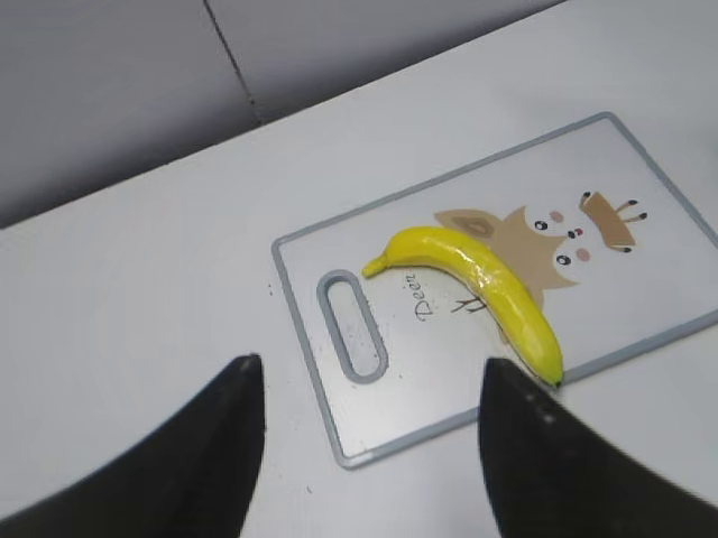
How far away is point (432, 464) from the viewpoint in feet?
1.41

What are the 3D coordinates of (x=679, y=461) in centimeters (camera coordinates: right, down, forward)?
(23.0, 15.2, 40.4)

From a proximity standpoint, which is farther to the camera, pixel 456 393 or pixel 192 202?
pixel 192 202

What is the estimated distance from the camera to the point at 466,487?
0.42 meters

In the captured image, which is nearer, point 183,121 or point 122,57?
point 122,57

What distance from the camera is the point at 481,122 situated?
0.57m

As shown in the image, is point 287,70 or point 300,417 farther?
point 287,70

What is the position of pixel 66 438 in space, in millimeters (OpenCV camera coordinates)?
(-260, 164, 488)

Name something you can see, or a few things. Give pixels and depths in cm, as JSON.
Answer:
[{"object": "board", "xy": [662, 240], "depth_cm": 47.5}]

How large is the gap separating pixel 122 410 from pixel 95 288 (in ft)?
0.44

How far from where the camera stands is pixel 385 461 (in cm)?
43.6

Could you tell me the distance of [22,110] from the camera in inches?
20.98

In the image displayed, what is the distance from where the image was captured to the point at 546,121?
1.825 feet

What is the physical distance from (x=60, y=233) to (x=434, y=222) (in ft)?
1.32

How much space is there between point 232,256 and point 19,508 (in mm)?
279

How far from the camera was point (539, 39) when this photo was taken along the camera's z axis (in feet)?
2.00

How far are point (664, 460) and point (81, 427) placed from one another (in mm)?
477

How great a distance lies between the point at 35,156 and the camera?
581mm
